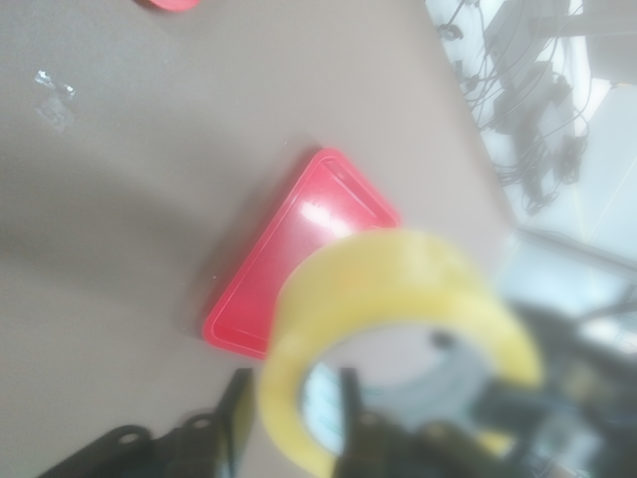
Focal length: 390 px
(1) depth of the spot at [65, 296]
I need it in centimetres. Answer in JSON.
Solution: {"answer_cm": 43.9}
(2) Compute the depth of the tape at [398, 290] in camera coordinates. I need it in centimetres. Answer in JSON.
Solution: {"answer_cm": 15.6}
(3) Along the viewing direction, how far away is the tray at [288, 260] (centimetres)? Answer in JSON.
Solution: {"answer_cm": 63.1}
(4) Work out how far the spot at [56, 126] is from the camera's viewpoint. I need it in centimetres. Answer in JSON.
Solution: {"answer_cm": 37.7}
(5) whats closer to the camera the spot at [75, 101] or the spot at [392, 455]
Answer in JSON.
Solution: {"answer": "spot at [392, 455]"}
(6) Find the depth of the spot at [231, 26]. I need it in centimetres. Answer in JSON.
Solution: {"answer_cm": 44.5}
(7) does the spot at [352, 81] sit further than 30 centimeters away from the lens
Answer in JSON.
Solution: {"answer": true}
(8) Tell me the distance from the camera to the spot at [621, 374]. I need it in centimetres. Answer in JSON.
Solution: {"answer_cm": 23.1}
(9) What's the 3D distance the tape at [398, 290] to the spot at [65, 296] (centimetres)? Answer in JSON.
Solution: {"answer_cm": 43.4}
